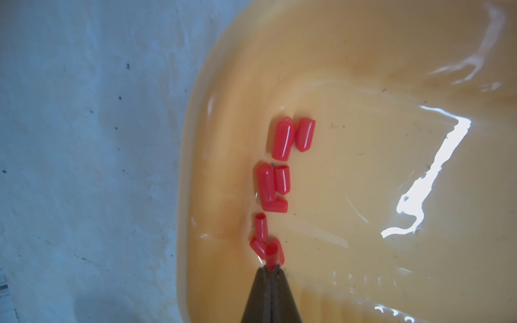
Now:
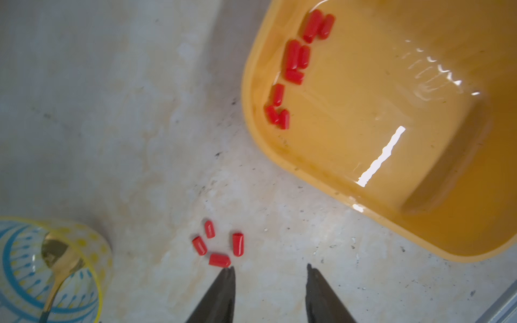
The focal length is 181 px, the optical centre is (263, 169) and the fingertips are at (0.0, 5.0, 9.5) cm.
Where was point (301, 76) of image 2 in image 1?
[284, 204]
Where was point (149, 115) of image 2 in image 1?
[148, 252]
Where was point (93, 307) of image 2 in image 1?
out of view
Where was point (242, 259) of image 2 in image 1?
out of view
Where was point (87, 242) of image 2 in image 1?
out of view
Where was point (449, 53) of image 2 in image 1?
out of view
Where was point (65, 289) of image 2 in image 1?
out of view
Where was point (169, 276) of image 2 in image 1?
out of view
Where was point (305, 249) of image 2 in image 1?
out of view
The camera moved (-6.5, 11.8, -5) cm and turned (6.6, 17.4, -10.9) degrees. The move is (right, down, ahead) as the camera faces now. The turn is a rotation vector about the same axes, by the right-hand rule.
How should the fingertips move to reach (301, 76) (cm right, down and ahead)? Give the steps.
Match in image 1: (284, 204)
Lens distortion: small
With the camera's turn undone = (284, 204) rotated by (-6.6, -17.4, 10.9) degrees = (219, 225)
Shift in y = 225 − 76 = 149 px
Pixels from centre = 225 − 169 = 56 px
Depth = (focal length × move down − pixels from centre × move ahead) ÷ shift = (181 × 11.8 − 56 × (-5)) ÷ 149 = (2135.8 − (-280)) ÷ 149 = 2415.8 ÷ 149 = 16.2 cm
Right of the camera ≈ 3.4 cm
Down from the camera ≈ -7.8 cm
Offset = (right, down, depth) − fingertips = (3.4, -7.8, 16.2) − (0.0, 5.0, 9.5) = (3.4, -12.8, 6.7) cm
Between the fingers? no
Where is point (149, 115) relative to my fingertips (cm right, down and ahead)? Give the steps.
Match in image 1: (148, 252)
Lens distortion: small
With the camera's turn undone = (148, 252) rotated by (-6.6, -17.4, 10.9) degrees = (10, 273)
Shift in y = 273 − 115 = 158 px
Pixels from centre = 273 − 169 = 104 px
Depth = (focal length × move down − pixels from centre × move ahead) ÷ shift = (181 × 11.8 − 104 × (-5)) ÷ 158 = (2135.8 − (-520)) ÷ 158 = 2655.8 ÷ 158 = 16.8 cm
Right of the camera ≈ -10.6 cm
Down from the camera ≈ -4.7 cm
Offset = (right, down, depth) − fingertips = (-10.6, -4.7, 16.8) − (0.0, 5.0, 9.5) = (-10.6, -9.7, 7.3) cm
Between the fingers? no
